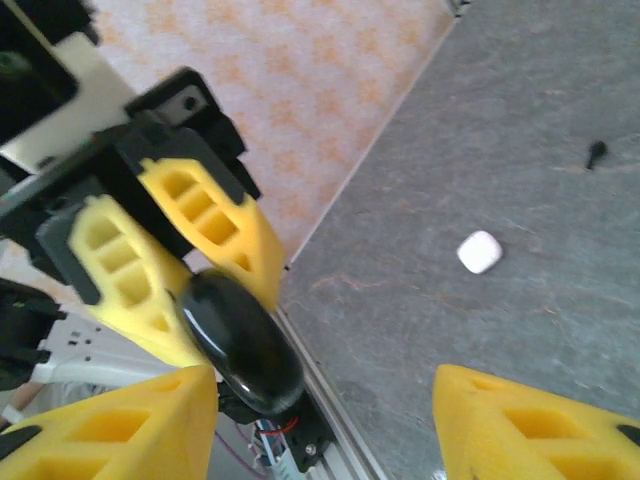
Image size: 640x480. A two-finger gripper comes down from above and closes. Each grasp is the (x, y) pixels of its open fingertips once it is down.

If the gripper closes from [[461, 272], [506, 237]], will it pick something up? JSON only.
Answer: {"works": true}

